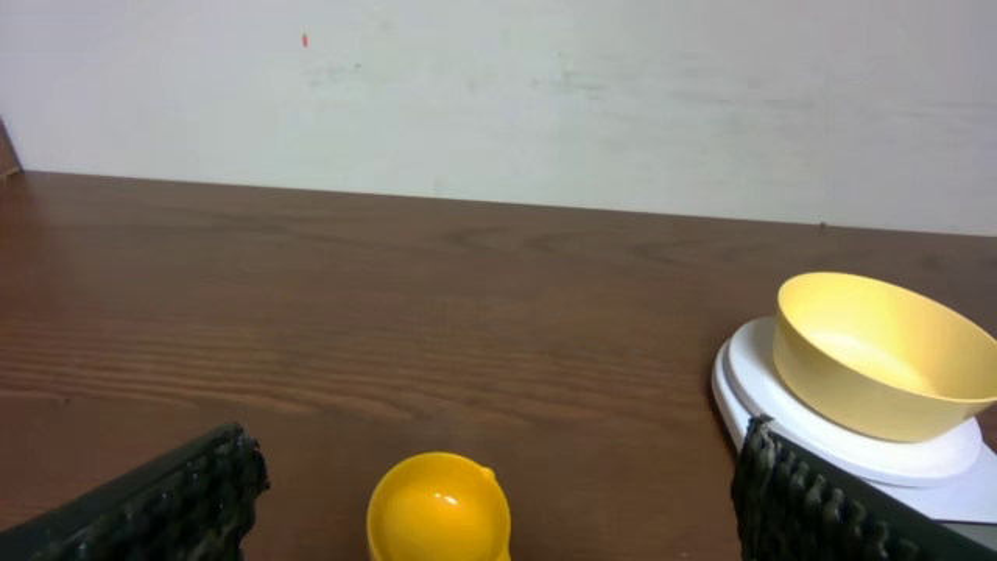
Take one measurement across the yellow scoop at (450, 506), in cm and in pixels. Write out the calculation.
True size: about 6.3 cm
Opposite edges: (369, 506), (507, 506)
Size in pixels = 507 - 369 = 138 px
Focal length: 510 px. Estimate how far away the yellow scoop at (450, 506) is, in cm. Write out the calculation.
Distance = focal length * true size / size in pixels = 510 * 6.3 / 138 = 23.3 cm
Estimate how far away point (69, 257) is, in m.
0.44
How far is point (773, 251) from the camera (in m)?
0.56
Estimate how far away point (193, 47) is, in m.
0.52
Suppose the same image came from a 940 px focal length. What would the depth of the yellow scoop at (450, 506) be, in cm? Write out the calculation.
Distance = focal length * true size / size in pixels = 940 * 6.3 / 138 = 42.9 cm
